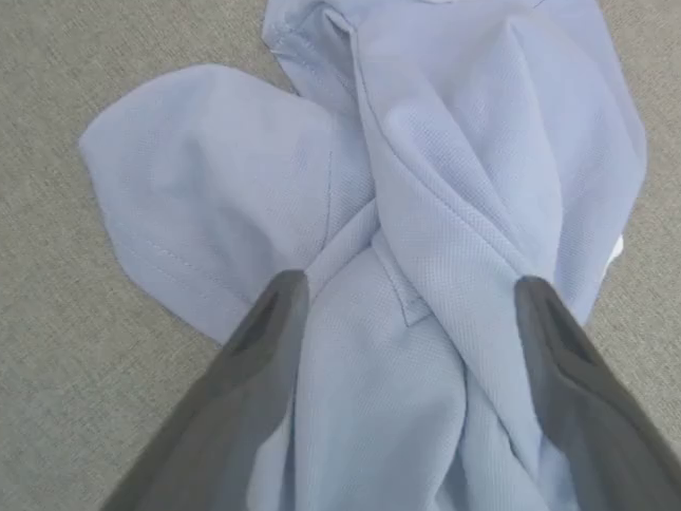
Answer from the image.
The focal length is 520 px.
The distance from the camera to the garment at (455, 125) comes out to 6 inches.
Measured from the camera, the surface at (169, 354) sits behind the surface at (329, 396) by 2 inches.
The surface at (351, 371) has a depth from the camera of 6 inches.
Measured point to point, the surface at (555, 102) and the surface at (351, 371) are 4 inches apart.
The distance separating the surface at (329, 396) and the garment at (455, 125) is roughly 3 inches.
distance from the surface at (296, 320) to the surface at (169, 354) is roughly 5 inches
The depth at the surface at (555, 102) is 6 inches.
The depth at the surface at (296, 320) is 4 inches.
